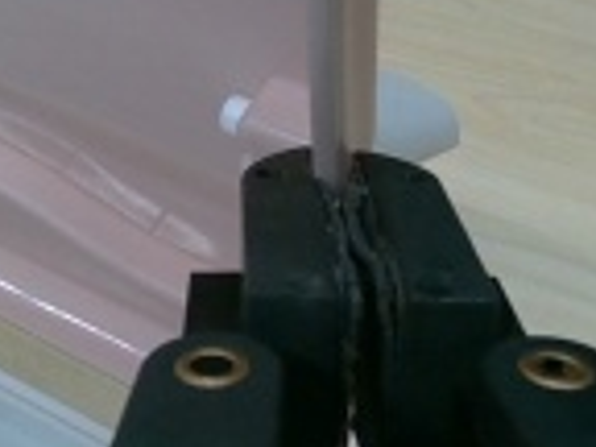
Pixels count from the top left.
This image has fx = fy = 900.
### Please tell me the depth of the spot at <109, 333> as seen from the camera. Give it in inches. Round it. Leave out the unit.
8

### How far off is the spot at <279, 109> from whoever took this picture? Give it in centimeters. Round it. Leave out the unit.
15

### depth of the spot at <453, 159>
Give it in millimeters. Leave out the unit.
378

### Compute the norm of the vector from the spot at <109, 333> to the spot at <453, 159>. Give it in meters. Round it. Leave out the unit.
0.21

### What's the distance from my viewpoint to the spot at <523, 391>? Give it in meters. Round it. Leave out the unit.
0.07

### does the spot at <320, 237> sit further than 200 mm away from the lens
no

